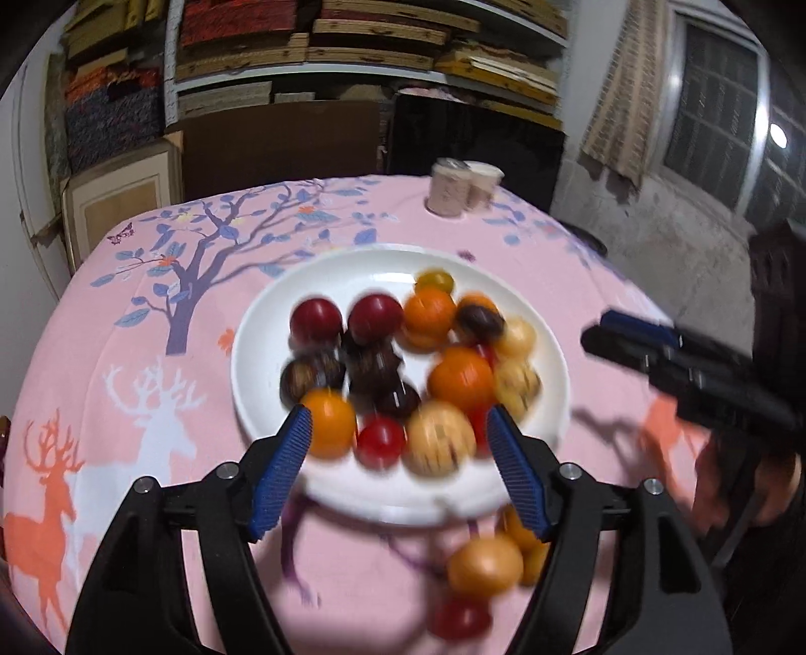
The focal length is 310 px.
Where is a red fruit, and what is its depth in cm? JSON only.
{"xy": [375, 317], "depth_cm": 19.8}
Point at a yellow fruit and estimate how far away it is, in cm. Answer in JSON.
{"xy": [486, 564], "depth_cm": 12.4}
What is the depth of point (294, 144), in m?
1.025
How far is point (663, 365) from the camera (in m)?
0.103
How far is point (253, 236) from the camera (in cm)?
38.0
